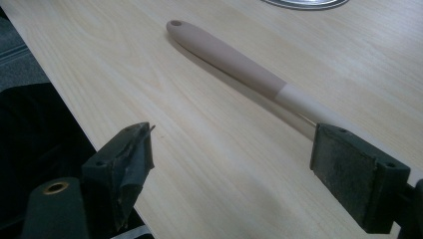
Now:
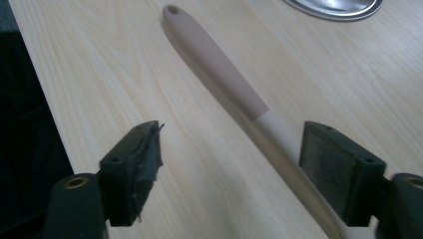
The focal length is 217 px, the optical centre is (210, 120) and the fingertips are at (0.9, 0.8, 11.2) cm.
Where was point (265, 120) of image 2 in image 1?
[286, 93]
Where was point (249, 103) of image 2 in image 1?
[267, 82]
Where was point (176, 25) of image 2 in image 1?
[181, 33]
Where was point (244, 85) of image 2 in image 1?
[257, 69]
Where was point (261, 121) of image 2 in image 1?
[282, 94]
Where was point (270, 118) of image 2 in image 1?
[290, 89]
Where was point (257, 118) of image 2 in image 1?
[278, 92]
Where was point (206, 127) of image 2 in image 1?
[231, 114]
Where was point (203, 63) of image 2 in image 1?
[213, 59]
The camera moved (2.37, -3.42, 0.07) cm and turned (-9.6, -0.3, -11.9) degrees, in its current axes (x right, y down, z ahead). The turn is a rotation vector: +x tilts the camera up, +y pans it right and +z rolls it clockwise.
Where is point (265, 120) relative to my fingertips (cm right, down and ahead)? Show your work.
In image 1: (286, 93)
Lens distortion: small
Without the rotation = (286, 93) rotated by (9.6, 0.3, 11.9) degrees = (297, 72)
Shift in y = 72 - 120 = -48 px
Pixels from centre = 72 - 120 = -48 px
Depth = (focal length · move down - pixels from centre · move ahead) / shift = (217 · (-3.42) - (-48) · 0.07) / (-48) = (-742.14 - (-3.36)) / (-48) = -738.78 / (-48) = 15.4 cm
Right of the camera = (x - centre x) · depth / focal length = (265 - 210) · 15.4 / 217 = 3.9 cm
Down from the camera = (y - centre y) · depth / focal length = (120 - 120) · 15.4 / 217 = 0.0 cm
Offset = (right, down, depth) - fingertips = (3.9, 0.0, 15.4) - (0.9, 0.8, 11.2) = (3.0, -0.8, 4.2) cm
Would the fingertips close on that exact spot? no
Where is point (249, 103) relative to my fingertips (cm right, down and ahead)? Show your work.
In image 1: (267, 82)
Lens distortion: small
Without the rotation = (267, 82) rotated by (9.6, 0.3, 11.9) degrees = (281, 57)
Shift in y = 57 - 103 = -46 px
Pixels from centre = 57 - 120 = -63 px
Depth = (focal length · move down - pixels from centre · move ahead) / shift = (217 · (-3.42) - (-63) · 0.07) / (-46) = (-742.14 - (-4.41)) / (-46) = -737.73 / (-46) = 16.0 cm
Right of the camera = (x - centre x) · depth / focal length = (249 - 210) · 16.0 / 217 = 2.9 cm
Down from the camera = (y - centre y) · depth / focal length = (103 - 120) · 16.0 / 217 = -1.3 cm
Offset = (right, down, depth) - fingertips = (2.9, -1.3, 16.0) - (0.9, 0.8, 11.2) = (2.0, -2.1, 4.8) cm
Would the fingertips close on that exact spot? no
